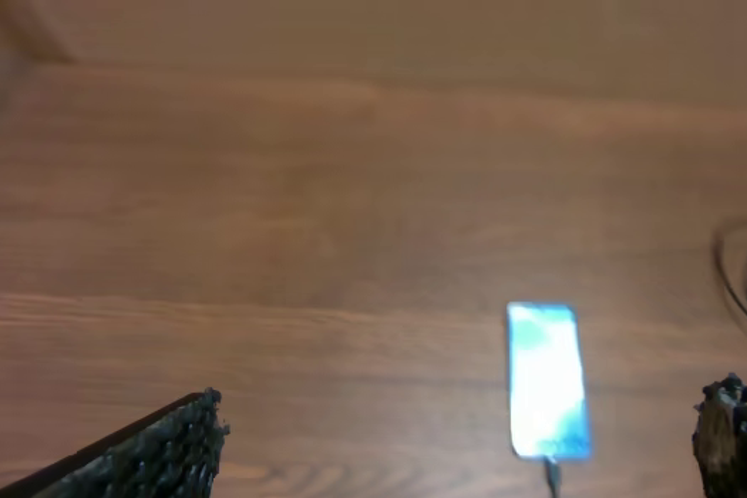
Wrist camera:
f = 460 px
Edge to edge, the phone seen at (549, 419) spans 8 centimeters.
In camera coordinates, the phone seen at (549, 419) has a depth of 46 centimeters.
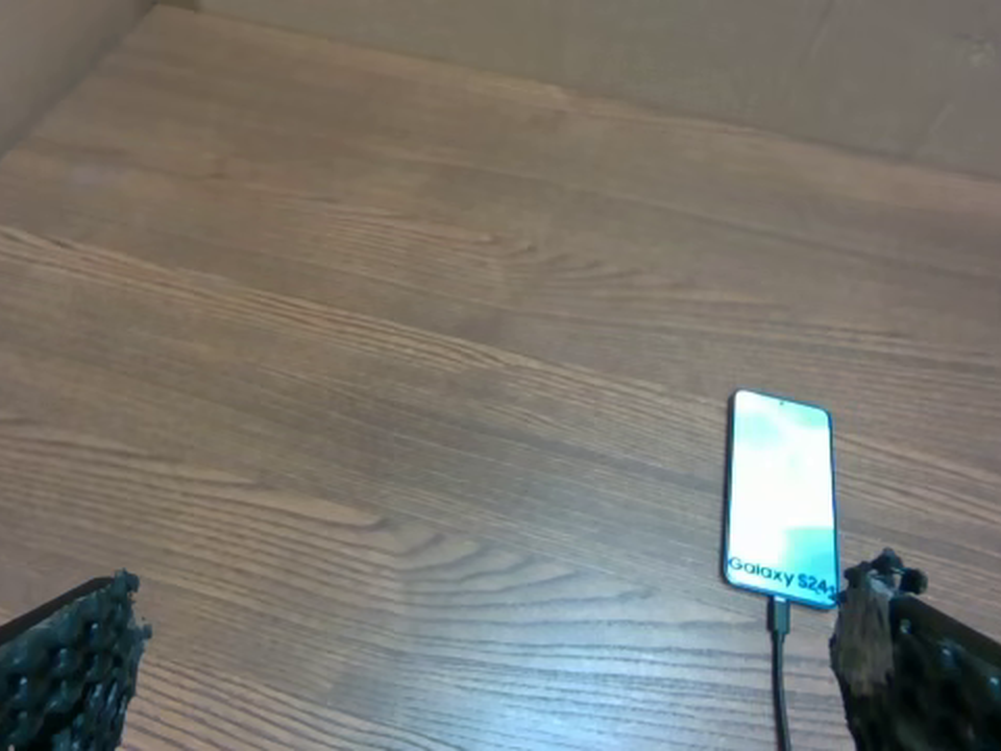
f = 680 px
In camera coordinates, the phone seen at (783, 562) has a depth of 45 centimeters.
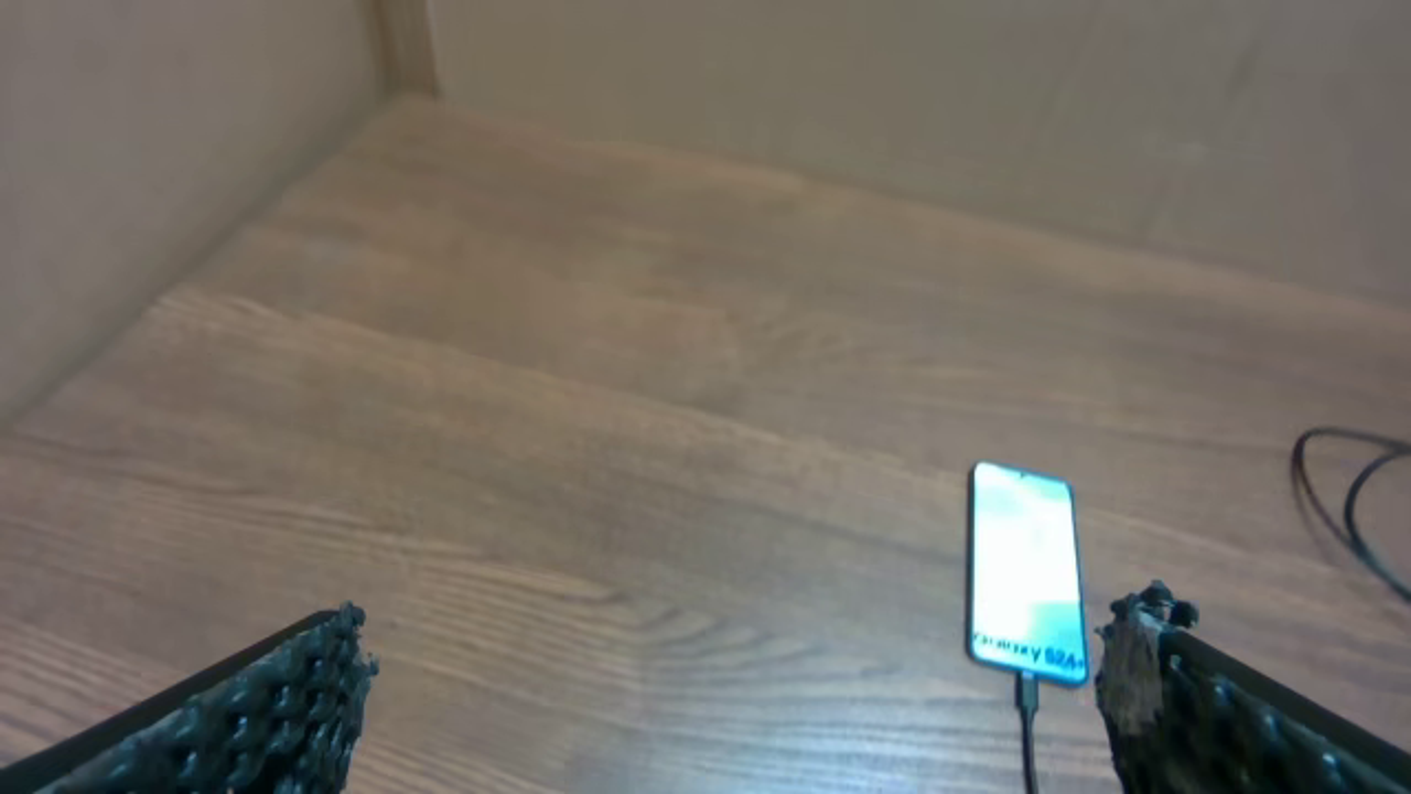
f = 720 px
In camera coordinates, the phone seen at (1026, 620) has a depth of 47 centimeters.
